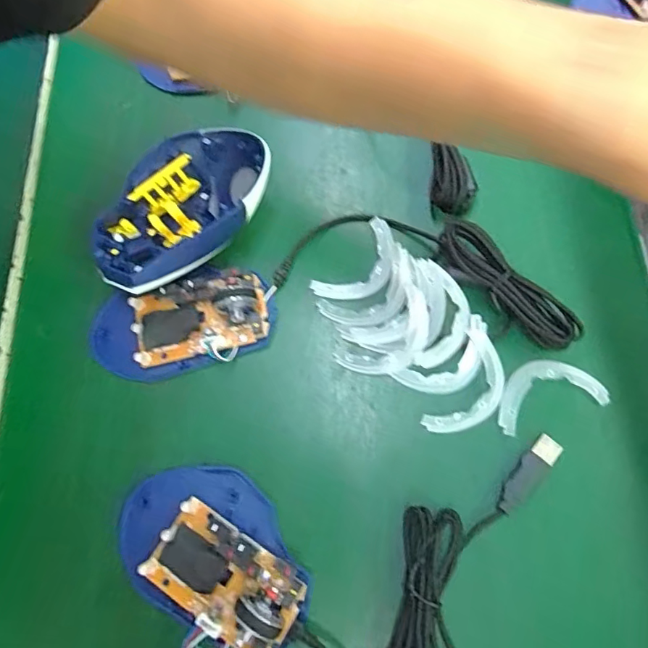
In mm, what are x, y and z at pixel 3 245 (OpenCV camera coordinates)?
(-212, -52, 333)

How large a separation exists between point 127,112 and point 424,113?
26.7 cm

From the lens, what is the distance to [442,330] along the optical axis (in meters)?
0.282

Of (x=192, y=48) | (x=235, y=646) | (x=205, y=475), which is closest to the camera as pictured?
(x=192, y=48)

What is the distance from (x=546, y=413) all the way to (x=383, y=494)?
103 mm

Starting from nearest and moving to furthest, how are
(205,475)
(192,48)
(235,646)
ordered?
1. (192,48)
2. (235,646)
3. (205,475)

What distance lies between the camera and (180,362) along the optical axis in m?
0.304

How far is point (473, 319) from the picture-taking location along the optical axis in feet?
0.935

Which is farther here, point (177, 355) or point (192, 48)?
point (177, 355)

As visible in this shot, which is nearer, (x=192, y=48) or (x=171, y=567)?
(x=192, y=48)

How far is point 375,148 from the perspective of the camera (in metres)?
0.330

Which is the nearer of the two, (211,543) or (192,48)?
(192,48)

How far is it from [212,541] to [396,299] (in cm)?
16.4

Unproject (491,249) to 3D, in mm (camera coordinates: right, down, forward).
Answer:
(99, -44, 287)

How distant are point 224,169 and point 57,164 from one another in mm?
122

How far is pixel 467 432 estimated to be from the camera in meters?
0.277

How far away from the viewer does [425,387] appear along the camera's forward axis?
0.286 meters

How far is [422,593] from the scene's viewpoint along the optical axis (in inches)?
9.62

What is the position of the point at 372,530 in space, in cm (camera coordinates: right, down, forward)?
(2.7, 11.2, 27.2)

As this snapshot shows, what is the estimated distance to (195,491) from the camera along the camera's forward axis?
0.282 meters

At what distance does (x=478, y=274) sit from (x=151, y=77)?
0.270 m

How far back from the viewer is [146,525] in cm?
27.7

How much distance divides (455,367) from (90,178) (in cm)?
28.0
